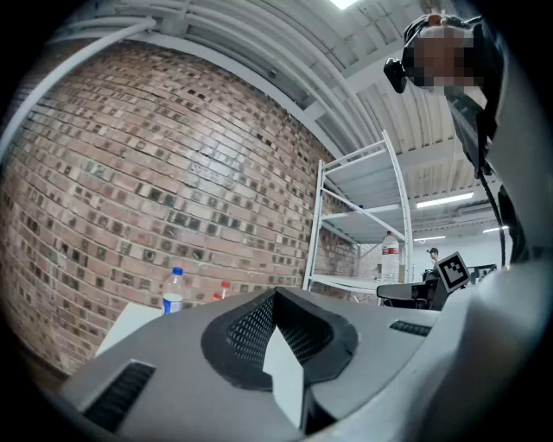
direct distance the point at [302, 243]–the point at [170, 219] (m): 0.794
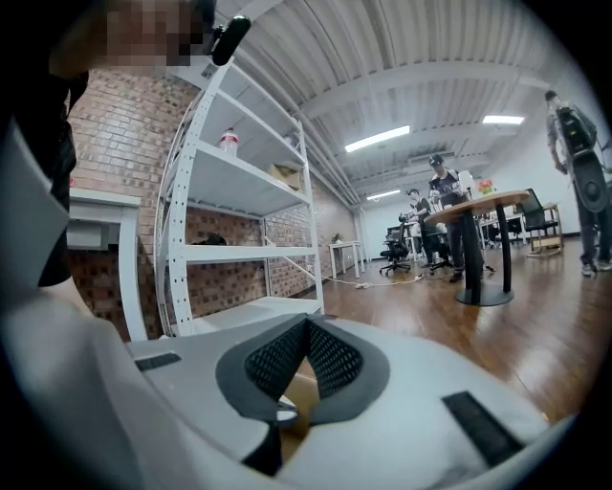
direct distance the point at [330, 107]–the point at [190, 211] (m): 2.317
